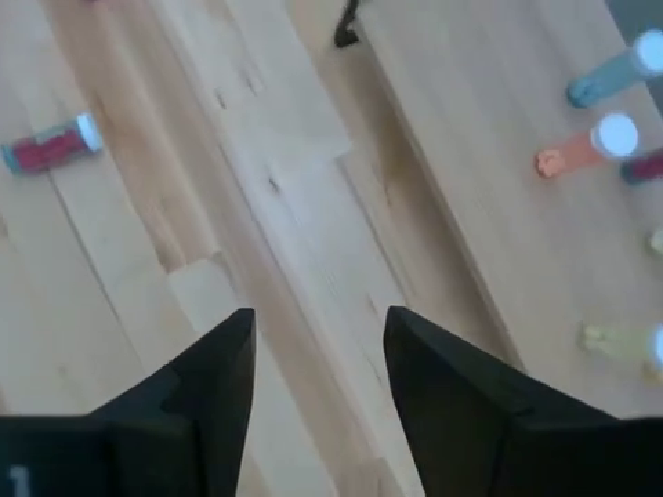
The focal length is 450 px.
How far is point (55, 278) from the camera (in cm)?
31.9
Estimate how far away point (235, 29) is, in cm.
35.6
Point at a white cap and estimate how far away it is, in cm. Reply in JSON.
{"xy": [615, 133], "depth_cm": 26.8}
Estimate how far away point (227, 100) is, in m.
0.349
